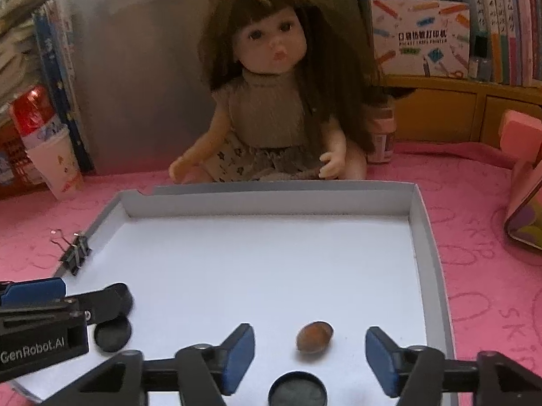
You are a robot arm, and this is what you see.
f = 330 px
Question: If you measured straight from the black upturned lid located at column 114, row 332 to the white tray located at column 428, row 245 with a ruler, what would you get? Answer in a sentence.
Answer: The actual distance between the black upturned lid and the white tray is close to 24.1 cm.

Question: Test: the brown nut width greater than 1 cm?
Answer: yes

Question: Depth comparison between the doll and the white tray: which is farther? Answer in a sentence.
Answer: Depth comparison of the doll and the white tray: the farther is the doll.

Question: Ranking the black upturned lid and the black binder clip by distance from the camera, which comes out farther? Answer in a sentence.
Answer: In terms of distance to the camera, between the black upturned lid and the black binder clip the larger belongs to the black binder clip.

